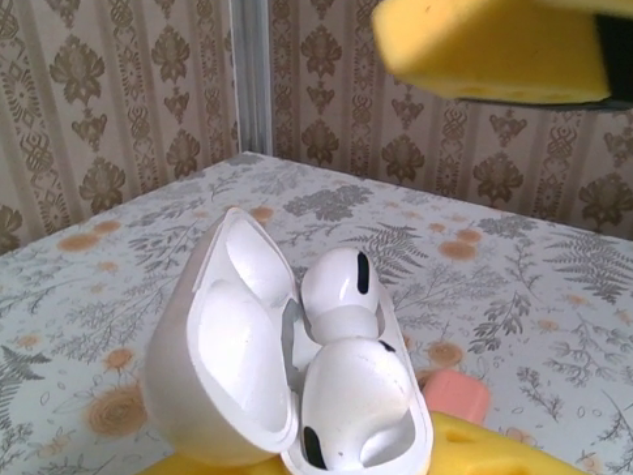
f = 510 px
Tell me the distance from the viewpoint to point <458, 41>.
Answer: Looks like 11.1 cm.
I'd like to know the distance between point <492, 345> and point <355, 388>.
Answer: Somewhere around 38.1 cm.
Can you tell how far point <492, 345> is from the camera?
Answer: Roughly 41.1 cm.
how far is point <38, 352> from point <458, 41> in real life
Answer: Around 40.5 cm.
